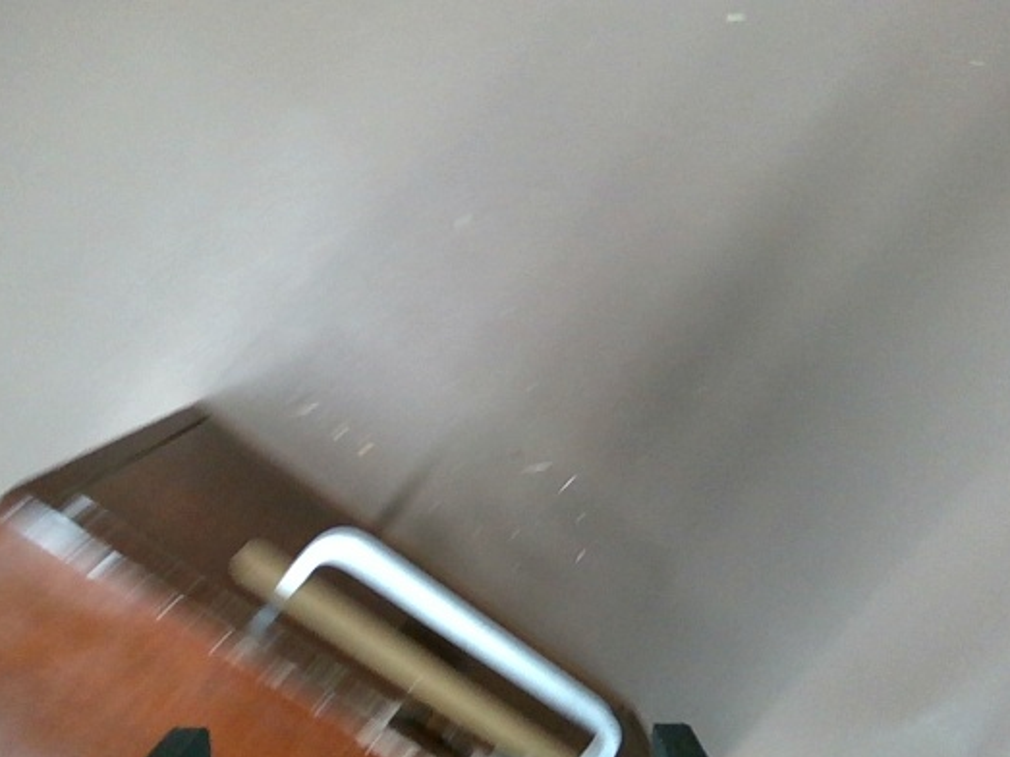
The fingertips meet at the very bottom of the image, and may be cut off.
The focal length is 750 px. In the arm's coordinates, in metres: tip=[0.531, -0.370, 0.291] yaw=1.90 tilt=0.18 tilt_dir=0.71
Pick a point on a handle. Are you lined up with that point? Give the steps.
Handle: pixel (352, 551)
Going straight down, the gripper lands at: (430, 452)
Error right in the image: about -0.031 m
Error up in the image: about -0.001 m
Image right, in the arm's axes = (cos(yaw), sin(yaw)) = (cos(1.90), sin(1.90)) = (-0.323, 0.946)
Image up, in the arm's axes = (-sin(yaw), cos(yaw)) = (-0.946, -0.323)
Move = error right * image right + error up * image up = -0.031 * (-0.323, 0.946) + (-0.001) * (-0.946, -0.323) = (0.011, -0.029) m
Goal = tip + move = (0.531, -0.370) + (0.011, -0.029) = (0.542, -0.399) m
Distance to move = sqrt(0.011^2 + (-0.029)^2) = 0.031 m
Lined up (within 0.02 m)? 0.031 >= 0.02, so no
